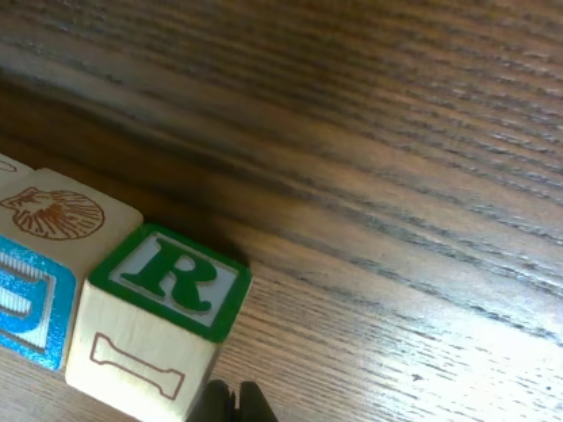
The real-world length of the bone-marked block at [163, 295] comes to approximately 41 millimetres.
